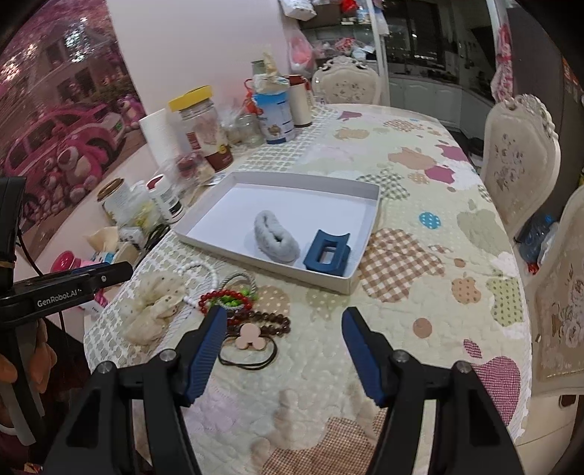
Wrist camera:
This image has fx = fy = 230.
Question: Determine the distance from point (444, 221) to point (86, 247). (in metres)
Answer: About 0.760m

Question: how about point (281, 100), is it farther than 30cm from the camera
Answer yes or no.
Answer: Yes

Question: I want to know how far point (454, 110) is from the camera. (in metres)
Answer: About 2.261m

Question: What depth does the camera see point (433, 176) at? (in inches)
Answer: About 16.9in

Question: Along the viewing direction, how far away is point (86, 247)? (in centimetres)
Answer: About 38.2cm

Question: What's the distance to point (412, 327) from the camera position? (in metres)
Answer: About 0.228m

